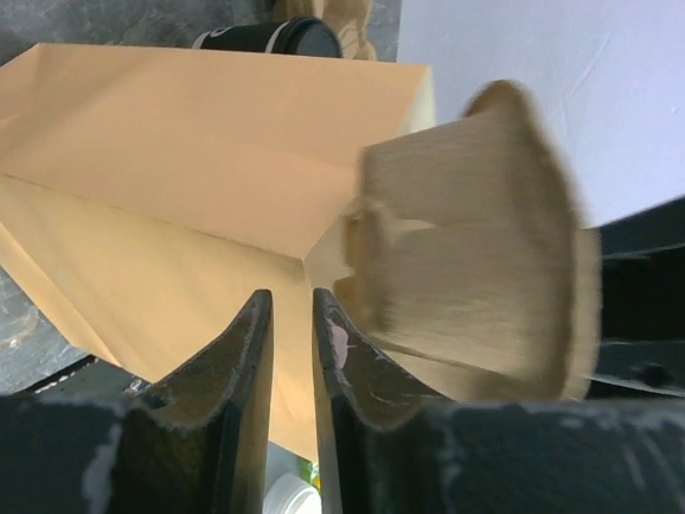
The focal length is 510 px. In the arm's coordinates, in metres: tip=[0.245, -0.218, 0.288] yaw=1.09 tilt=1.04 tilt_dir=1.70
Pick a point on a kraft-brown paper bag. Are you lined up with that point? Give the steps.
Kraft-brown paper bag: pixel (140, 169)
Spot straight below the gripper: (126, 239)
Gap right in the picture ≈ 0.015 m
Gap up in the picture ≈ 0.024 m
Picture right, in the arm's axes = (cos(yaw), sin(yaw)) = (cos(1.09), sin(1.09)) = (0.462, 0.887)
Picture up, in the arm's axes = (-sin(yaw), cos(yaw)) = (-0.887, 0.462)
Move = gap right × picture right + gap up × picture up = 0.015 × (0.462, 0.887) + 0.024 × (-0.887, 0.462) = (-0.014, 0.024) m
Target = tip + move = (0.245, -0.218) + (-0.014, 0.024) = (0.231, -0.194) m
Distance to move = √((-0.014)² + 0.024²) = 0.028 m
Lined up (within 0.02 m)? 0.028 ≥ 0.02, so no
